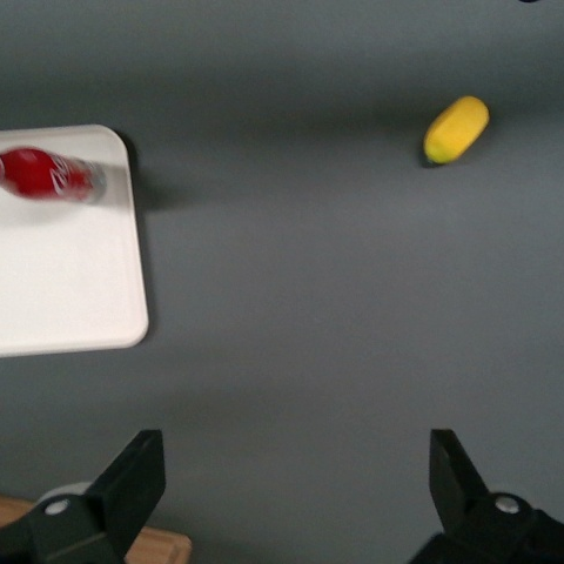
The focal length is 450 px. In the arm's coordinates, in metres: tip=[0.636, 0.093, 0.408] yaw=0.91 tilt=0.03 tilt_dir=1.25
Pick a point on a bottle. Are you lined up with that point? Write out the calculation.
Bottle: at (39, 172)
Where the gripper would land: (304, 286)
Error right in the picture ≈ -0.242 m
Error up in the picture ≈ 0.130 m
Picture right, in the arm's axes = (cos(yaw), sin(yaw)) = (cos(0.91), sin(0.91)) = (0.614, 0.790)
Picture up, in the arm's axes = (-sin(yaw), cos(yaw)) = (-0.790, 0.614)
Move = error right × picture right + error up × picture up = -0.242 × (0.614, 0.790) + 0.130 × (-0.790, 0.614) = (-0.251, -0.111) m
Target = tip + move = (0.636, 0.093) + (-0.251, -0.111) = (0.385, -0.018) m
Distance to move = √((-0.251)² + (-0.111)²) = 0.274 m
Lined up (within 0.02 m)? 0.274 ≥ 0.02, so no
